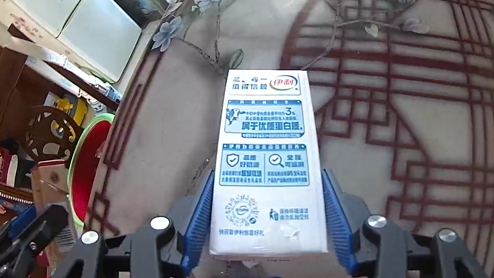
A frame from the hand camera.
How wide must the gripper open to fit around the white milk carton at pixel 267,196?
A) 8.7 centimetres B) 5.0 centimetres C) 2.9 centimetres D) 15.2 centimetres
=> B
